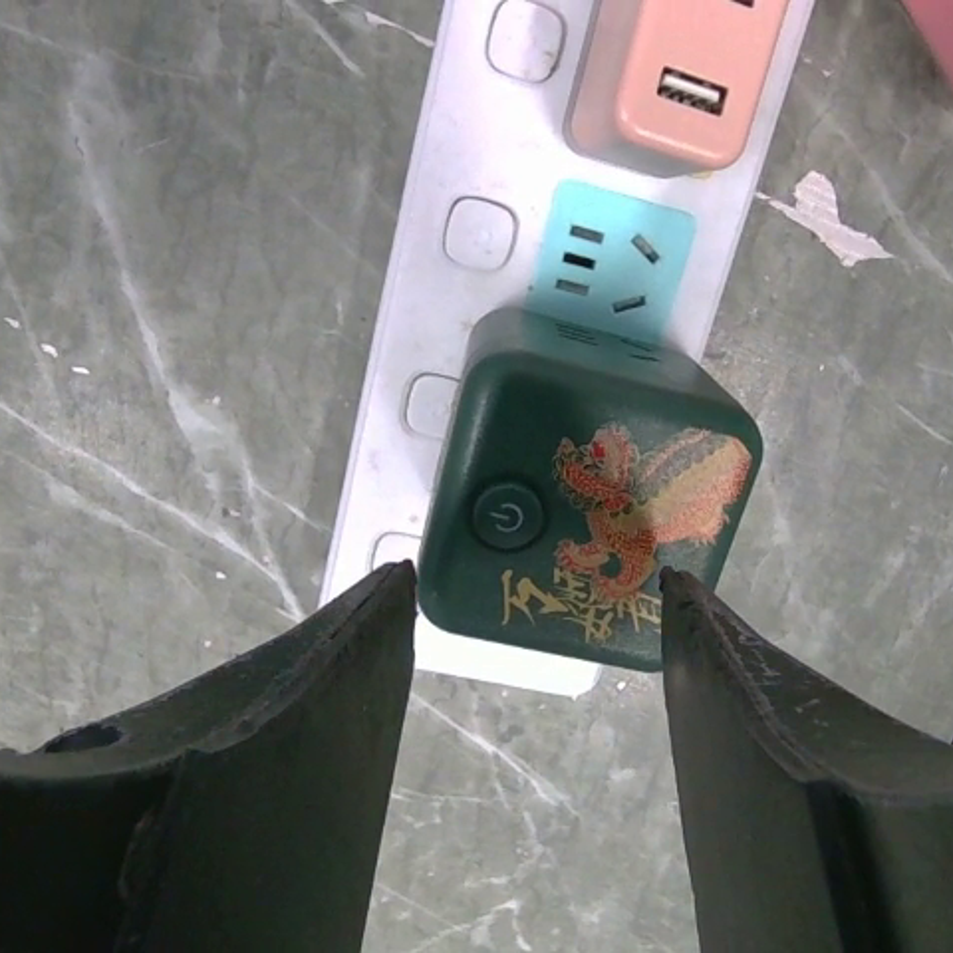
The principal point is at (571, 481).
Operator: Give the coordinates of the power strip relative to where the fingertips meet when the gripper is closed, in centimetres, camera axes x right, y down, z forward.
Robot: (-1.4, -7.3, 4.6)
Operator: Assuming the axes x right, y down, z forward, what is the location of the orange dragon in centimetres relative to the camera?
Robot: (1.5, 0.4, 15.8)
